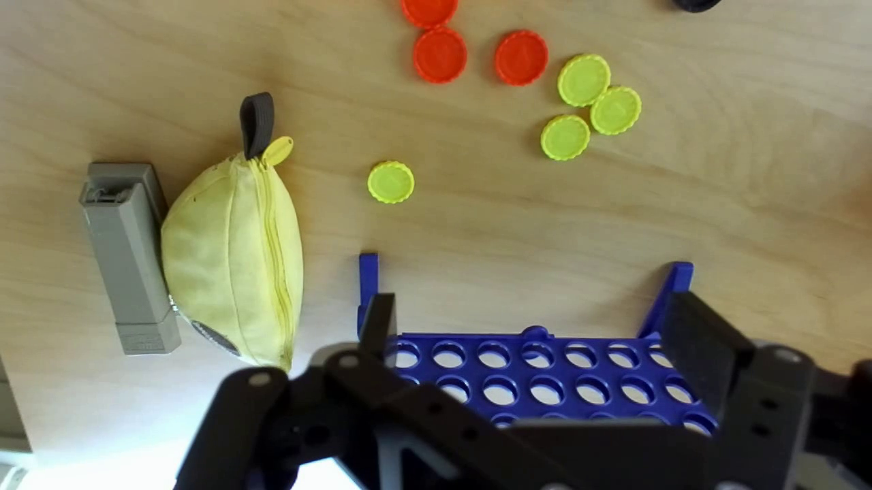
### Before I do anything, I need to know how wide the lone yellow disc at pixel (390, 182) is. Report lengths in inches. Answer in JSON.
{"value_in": 1.3}

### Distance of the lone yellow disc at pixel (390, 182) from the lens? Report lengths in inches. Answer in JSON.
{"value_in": 13.7}

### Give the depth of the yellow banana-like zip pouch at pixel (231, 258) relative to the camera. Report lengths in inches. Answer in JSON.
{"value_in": 13.1}

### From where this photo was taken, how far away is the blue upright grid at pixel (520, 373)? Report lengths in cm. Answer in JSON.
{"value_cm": 36.9}

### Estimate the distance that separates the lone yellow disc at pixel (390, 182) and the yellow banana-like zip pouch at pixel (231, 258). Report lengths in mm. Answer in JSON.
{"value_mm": 118}

